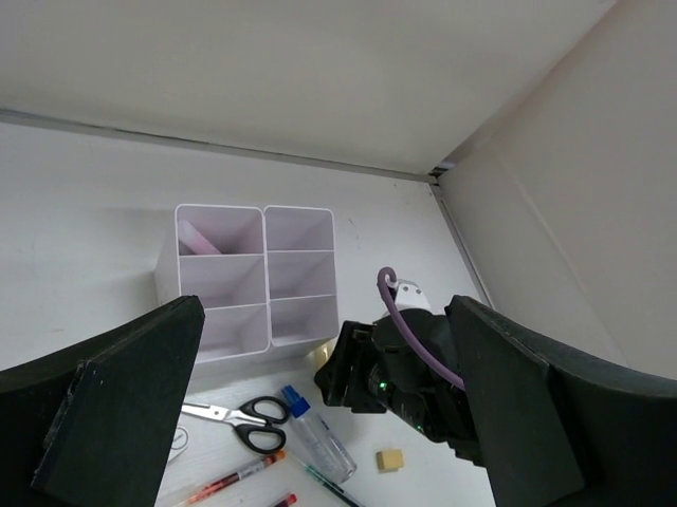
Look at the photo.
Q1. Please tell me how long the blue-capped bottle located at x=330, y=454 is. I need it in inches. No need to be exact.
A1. About 5 in, I think.

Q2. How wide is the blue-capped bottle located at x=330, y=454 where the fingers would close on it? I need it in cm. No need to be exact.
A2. My estimate is 3 cm.

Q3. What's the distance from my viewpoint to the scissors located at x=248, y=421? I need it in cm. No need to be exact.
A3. It's 47 cm away.

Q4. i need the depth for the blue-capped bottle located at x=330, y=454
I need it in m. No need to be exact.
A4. About 0.49 m from the camera.

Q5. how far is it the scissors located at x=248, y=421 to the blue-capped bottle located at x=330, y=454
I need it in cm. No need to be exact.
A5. Close to 11 cm.

